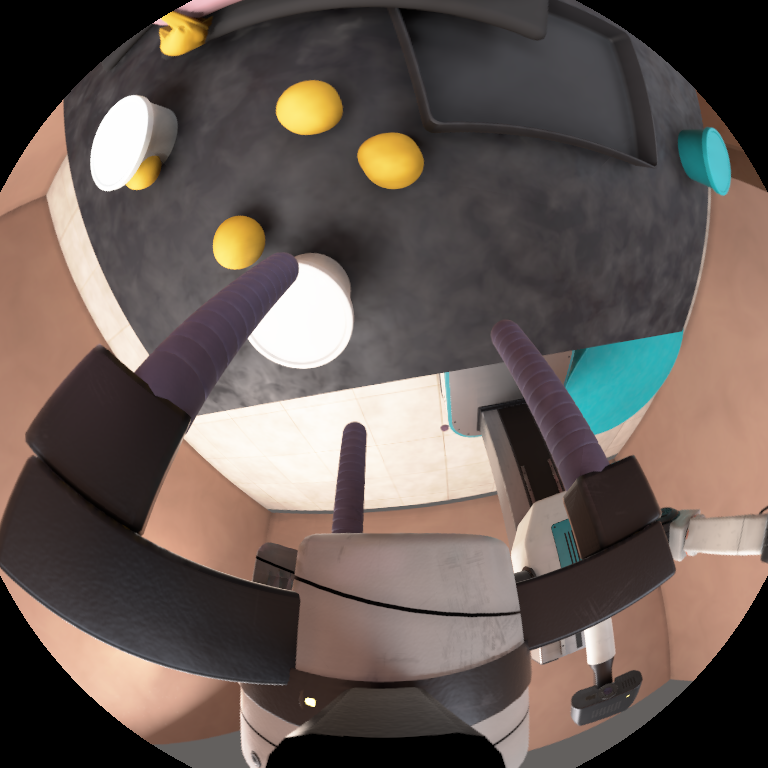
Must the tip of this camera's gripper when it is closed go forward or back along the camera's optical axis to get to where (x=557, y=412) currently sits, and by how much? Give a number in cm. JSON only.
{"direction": "back", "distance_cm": 6.6}

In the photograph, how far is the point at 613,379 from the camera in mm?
926

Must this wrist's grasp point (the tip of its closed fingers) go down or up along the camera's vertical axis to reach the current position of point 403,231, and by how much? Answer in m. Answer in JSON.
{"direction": "up", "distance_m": 0.129}

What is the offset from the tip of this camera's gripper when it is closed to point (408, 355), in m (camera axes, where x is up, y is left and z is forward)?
(0.016, -0.031, 0.182)

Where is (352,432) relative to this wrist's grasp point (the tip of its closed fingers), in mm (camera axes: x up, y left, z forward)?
(-51, 20, 25)

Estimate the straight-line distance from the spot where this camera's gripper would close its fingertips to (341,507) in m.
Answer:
0.089

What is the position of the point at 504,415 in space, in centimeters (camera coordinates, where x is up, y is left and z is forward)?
(-11.4, -43.7, 86.3)

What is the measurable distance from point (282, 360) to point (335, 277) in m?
0.097

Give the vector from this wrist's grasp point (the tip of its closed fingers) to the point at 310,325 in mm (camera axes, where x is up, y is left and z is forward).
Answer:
(31, 62, 72)

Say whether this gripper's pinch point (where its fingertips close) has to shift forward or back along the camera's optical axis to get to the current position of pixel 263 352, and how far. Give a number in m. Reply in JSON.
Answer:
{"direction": "forward", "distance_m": 0.087}

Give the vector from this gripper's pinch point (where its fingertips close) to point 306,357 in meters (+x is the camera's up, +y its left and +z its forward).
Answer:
(0.005, 0.072, 0.094)

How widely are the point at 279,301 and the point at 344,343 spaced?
2.65 inches

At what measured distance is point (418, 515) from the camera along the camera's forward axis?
2.139 meters

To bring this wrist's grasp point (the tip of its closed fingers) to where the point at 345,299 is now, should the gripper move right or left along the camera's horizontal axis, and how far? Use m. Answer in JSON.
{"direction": "left", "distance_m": 0.030}

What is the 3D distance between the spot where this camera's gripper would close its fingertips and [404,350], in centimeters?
18.1

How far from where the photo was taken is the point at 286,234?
0.219 m

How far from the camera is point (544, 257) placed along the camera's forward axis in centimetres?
22.8

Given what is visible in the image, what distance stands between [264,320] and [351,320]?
78mm

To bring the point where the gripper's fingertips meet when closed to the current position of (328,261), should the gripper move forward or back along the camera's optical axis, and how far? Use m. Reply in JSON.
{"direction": "forward", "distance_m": 0.083}

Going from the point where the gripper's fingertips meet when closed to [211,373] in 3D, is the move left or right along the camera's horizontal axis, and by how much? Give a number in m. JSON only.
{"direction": "left", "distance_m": 0.036}
